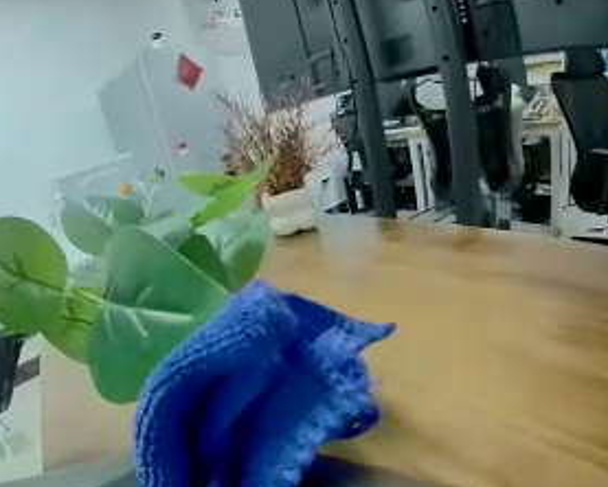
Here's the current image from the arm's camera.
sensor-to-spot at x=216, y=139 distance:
180 cm
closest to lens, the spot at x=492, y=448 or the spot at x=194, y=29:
the spot at x=492, y=448
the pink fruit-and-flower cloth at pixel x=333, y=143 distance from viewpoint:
not in the image
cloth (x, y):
x=235, y=463
